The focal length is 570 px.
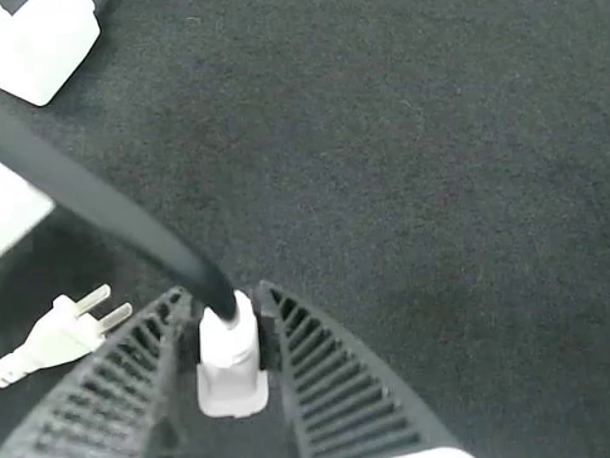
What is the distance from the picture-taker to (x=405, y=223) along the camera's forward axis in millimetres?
220

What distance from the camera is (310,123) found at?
0.783ft

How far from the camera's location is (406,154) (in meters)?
0.23

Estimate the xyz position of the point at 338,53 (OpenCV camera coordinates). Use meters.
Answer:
(0.015, -0.077, 0.253)

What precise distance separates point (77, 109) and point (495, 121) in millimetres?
176

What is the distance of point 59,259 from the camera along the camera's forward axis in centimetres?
21.4

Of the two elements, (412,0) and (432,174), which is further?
(412,0)

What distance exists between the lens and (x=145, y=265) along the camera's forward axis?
213 millimetres

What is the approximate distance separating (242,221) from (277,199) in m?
0.02

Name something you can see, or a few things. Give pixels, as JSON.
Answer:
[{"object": "thick black cable", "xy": [62, 182]}]

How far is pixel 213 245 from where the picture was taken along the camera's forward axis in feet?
0.71

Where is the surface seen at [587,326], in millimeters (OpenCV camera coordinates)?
(97, 33, 205)

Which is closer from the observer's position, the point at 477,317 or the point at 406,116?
the point at 477,317

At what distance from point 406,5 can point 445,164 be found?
0.275ft

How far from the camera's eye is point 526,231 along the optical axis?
219mm

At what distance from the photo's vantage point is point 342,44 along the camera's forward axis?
25.5cm

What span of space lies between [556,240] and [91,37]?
0.21 m
